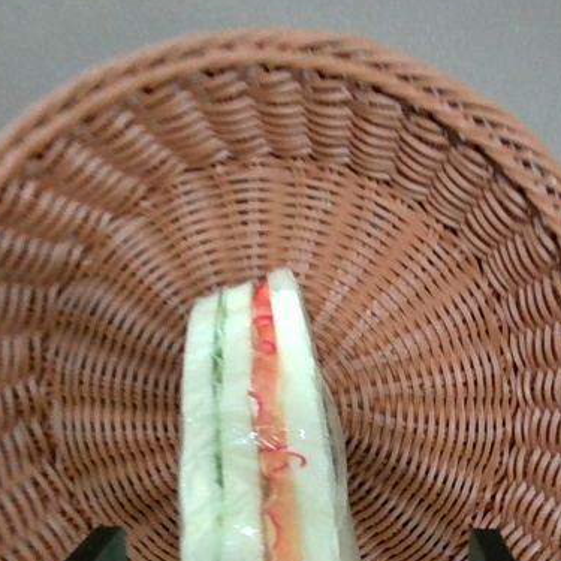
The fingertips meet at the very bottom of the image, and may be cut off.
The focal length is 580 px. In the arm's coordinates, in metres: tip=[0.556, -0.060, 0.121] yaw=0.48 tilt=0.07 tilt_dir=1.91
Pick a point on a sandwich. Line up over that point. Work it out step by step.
Sandwich: pixel (264, 495)
Spot straight below the gripper: (304, 519)
Offset right in the picture ≈ -0.012 m
Offset up in the picture ≈ 0.006 m
Picture right, in the arm's axes = (cos(yaw), sin(yaw)) = (cos(0.48), sin(0.48)) = (0.887, 0.462)
Picture up, in the arm's axes = (-sin(yaw), cos(yaw)) = (-0.462, 0.887)
Move = offset right × picture right + offset up × picture up = -0.012 × (0.887, 0.462) + 0.006 × (-0.462, 0.887) = (-0.013, 0.000) m
New position = tip + move = (0.556, -0.060) + (-0.013, 0.000) = (0.543, -0.060) m
Distance to move = √((-0.013)² + 0.000²) = 0.013 m
Already lined up (within 0.02 m)? 0.013 < 0.02, so yes
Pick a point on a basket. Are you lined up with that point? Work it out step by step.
Basket: pixel (491, 284)
Spot straight below the gripper: (304, 519)
Offset right in the picture ≈ 0.081 m
Offset up in the picture ≈ 0.073 m
Picture right, in the arm's axes = (cos(yaw), sin(yaw)) = (cos(0.48), sin(0.48)) = (0.887, 0.462)
Picture up, in the arm's axes = (-sin(yaw), cos(yaw)) = (-0.462, 0.887)
Move = offset right × picture right + offset up × picture up = 0.081 × (0.887, 0.462) + 0.073 × (-0.462, 0.887) = (0.038, 0.102) m
New position = tip + move = (0.556, -0.060) + (0.038, 0.102) = (0.594, 0.042) m
Distance to move = √(0.038² + 0.102²) = 0.109 m
Lined up (within 0.02 m)? 0.109 ≥ 0.02, so no
